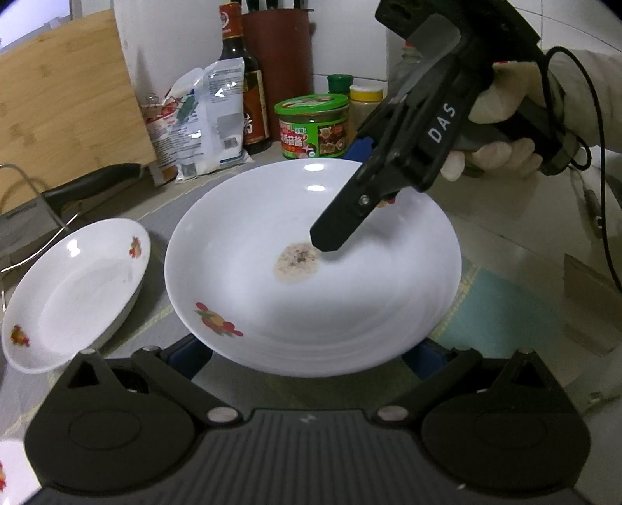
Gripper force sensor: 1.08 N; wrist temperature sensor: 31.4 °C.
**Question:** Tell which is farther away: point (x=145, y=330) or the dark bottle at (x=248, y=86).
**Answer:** The dark bottle at (x=248, y=86), by depth.

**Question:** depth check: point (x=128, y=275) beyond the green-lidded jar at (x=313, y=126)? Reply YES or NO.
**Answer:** NO.

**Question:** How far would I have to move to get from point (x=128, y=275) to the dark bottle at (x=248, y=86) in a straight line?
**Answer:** 294mm or so.

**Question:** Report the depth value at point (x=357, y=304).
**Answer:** About 163mm from the camera.

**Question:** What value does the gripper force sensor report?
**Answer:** The gripper force sensor reports 1.08 N.

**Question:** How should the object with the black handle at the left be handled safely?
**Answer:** Grasp the handle and avoid the blade

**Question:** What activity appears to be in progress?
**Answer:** Reaching into a dish with a hand-held device

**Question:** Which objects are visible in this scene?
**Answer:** White dishes, knife, cutting board, jars, bottle, black gripper

